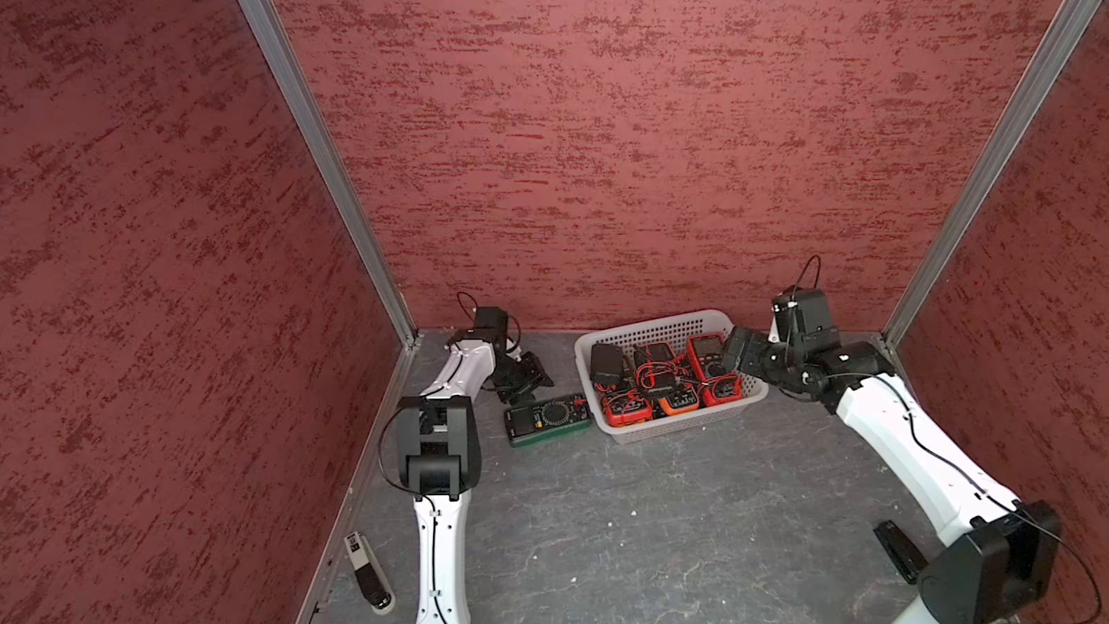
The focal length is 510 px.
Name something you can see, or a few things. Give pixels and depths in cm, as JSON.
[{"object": "black small device", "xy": [605, 363], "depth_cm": 106.1}, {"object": "small black multimeter", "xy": [656, 367], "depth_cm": 96.9}, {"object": "red clamp meter", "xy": [721, 382], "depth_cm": 101.7}, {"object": "grey white handheld device", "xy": [379, 594], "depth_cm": 79.7}]
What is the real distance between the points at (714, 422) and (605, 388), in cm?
23.8
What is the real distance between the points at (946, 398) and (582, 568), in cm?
82.9
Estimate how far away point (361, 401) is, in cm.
107.2
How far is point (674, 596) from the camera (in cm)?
85.1
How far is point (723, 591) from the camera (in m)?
0.85
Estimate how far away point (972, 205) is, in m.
0.98
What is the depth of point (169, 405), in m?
0.62
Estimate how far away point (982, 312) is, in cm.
96.9
